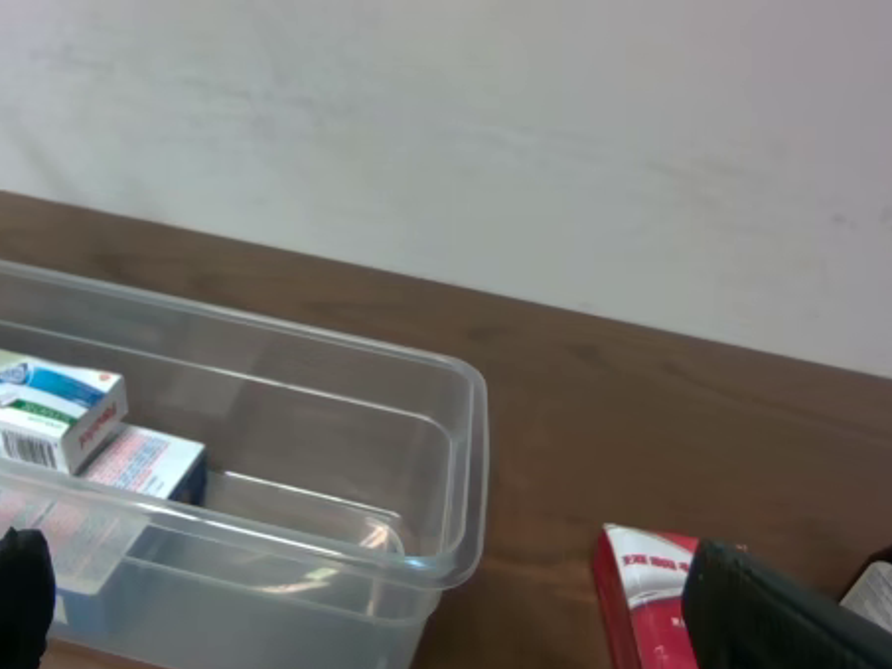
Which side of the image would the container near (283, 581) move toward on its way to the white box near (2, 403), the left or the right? Left
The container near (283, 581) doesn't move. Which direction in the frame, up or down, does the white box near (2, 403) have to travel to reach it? Down
